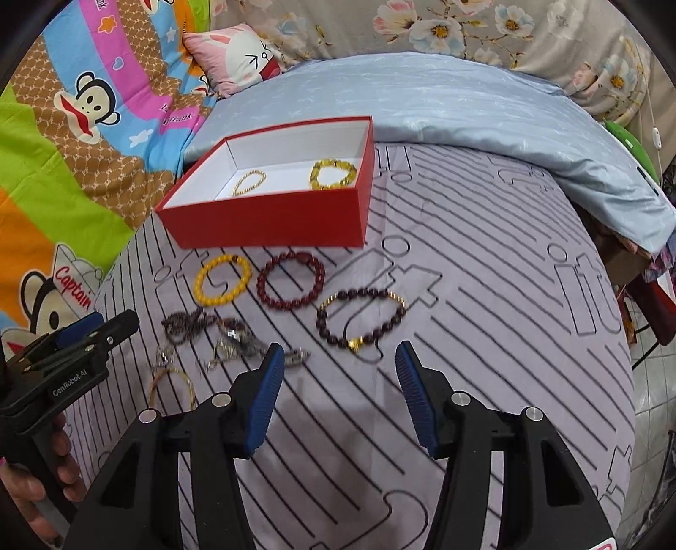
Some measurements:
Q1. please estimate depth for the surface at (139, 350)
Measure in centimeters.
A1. 20.9 cm.

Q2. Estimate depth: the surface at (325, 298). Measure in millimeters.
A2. 214 mm.

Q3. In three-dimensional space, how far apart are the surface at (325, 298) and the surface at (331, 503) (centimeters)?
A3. 15.7 cm.

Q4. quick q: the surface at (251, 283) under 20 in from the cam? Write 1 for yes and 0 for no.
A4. 1

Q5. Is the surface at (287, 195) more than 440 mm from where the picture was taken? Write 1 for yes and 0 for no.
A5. 0

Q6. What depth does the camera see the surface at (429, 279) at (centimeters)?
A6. 21.0 cm.

